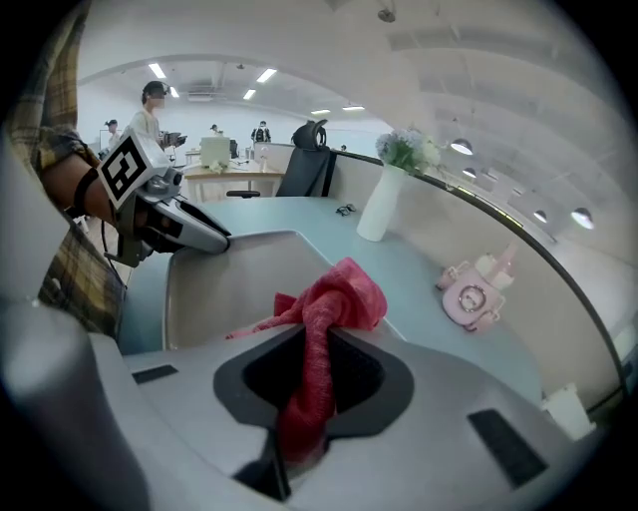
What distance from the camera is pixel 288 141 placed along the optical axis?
14.803 ft

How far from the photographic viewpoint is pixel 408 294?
30.8cm

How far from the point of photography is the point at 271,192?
1.340m

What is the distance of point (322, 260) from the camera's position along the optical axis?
209 mm

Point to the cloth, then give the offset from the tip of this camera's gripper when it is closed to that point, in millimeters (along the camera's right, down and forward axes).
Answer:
(323, 319), offset (10, -5, -8)

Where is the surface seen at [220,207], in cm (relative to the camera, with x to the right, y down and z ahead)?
(-34.9, -15.7, 46.9)

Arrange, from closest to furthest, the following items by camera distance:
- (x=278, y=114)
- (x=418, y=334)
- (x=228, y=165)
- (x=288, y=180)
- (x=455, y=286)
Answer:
(x=418, y=334) < (x=455, y=286) < (x=288, y=180) < (x=228, y=165) < (x=278, y=114)

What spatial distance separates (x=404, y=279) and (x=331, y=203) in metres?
0.501

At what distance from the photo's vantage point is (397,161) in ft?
1.090

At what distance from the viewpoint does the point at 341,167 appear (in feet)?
2.421

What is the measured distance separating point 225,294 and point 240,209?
0.428m

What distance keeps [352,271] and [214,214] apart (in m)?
0.493

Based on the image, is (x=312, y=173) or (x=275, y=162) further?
(x=275, y=162)

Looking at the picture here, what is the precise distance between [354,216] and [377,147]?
1.020 ft

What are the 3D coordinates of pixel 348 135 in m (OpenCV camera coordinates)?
(1.030, -3.994, 4.375)

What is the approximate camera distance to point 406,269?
15.20 inches

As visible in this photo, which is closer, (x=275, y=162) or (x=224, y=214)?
(x=224, y=214)

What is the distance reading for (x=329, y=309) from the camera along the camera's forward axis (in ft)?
0.337
